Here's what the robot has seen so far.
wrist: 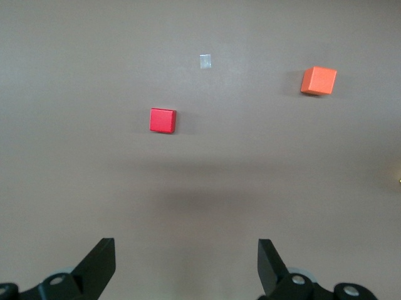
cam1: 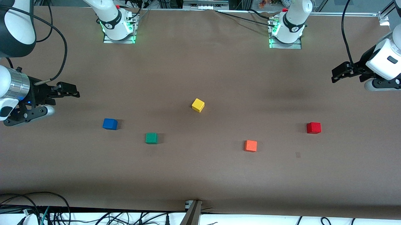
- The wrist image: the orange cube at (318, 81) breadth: 0.06 m.
